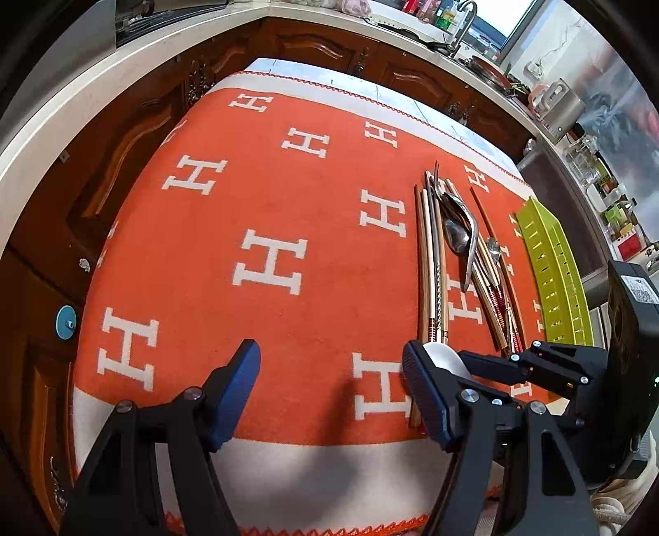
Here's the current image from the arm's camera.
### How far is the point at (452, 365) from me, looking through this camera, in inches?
around 6.4 in

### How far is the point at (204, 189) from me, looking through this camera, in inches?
around 7.2 in

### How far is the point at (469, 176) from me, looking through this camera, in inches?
around 12.8 in

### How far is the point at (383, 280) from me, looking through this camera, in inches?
around 7.7 in

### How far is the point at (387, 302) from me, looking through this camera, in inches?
around 7.4 in

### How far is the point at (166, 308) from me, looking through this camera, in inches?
around 5.5 in

